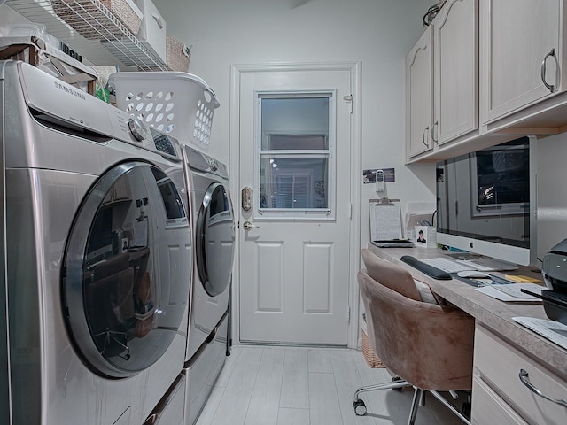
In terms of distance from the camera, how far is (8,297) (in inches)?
21.7

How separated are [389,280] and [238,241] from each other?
1353 mm

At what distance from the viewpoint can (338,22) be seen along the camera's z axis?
2303 mm

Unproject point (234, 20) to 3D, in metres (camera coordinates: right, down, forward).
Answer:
(-0.37, -1.46, 2.34)

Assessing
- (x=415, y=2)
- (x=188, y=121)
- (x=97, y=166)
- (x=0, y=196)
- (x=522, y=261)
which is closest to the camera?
(x=0, y=196)

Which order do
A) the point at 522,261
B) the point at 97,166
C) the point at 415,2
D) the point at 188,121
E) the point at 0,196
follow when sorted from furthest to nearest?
the point at 415,2, the point at 188,121, the point at 522,261, the point at 97,166, the point at 0,196

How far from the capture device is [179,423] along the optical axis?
48.1 inches

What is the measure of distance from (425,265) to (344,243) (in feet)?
3.04

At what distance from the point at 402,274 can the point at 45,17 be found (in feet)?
6.73

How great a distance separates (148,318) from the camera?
851 mm

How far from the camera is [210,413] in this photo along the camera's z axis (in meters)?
1.57

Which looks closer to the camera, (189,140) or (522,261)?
(522,261)

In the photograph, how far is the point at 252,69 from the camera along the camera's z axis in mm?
2334

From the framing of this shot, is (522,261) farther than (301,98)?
No

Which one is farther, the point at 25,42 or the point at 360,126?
the point at 360,126

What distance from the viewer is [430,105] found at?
187 centimetres

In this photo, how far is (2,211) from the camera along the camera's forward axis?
0.55 m

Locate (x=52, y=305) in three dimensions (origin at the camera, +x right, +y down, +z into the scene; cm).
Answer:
(-43, 17, 57)

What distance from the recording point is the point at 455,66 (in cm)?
158

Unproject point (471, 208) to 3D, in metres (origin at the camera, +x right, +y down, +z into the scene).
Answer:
(0.97, -0.02, 1.59)

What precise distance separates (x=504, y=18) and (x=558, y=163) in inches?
28.1

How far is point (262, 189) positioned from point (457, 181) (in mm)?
1304

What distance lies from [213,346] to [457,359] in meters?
1.16
